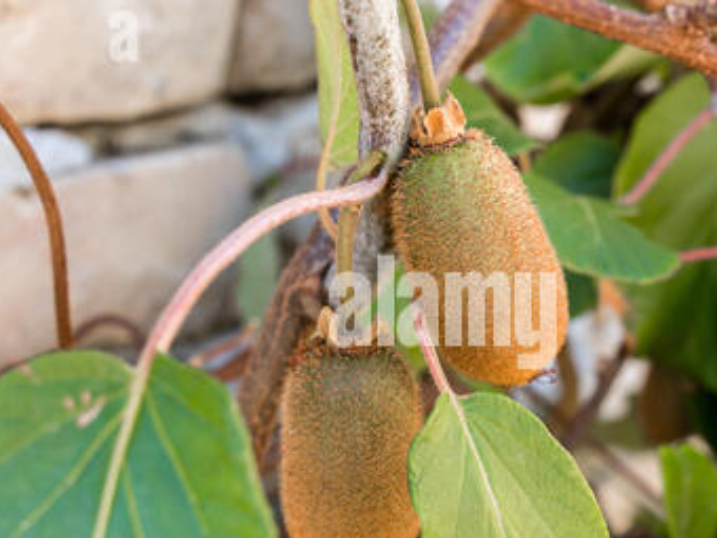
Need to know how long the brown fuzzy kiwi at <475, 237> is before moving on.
around 0.070 m
